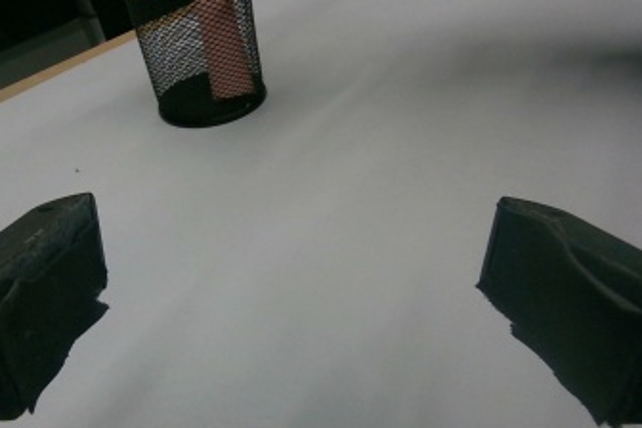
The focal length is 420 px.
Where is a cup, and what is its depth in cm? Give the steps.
Position in the image: (201, 60)
Opposite edges: (148, 67), (257, 49)
Size in the image = sqrt((257 - 148)**2 + (67 - 49)**2) = 110 px
Physical size ~ 7.5 cm
Distance from the camera = focal length * physical size / size in the image = 420 * 7.5 / 110 = 28.6 cm
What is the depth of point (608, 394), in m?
0.063
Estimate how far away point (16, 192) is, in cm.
26.2
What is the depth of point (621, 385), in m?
0.060
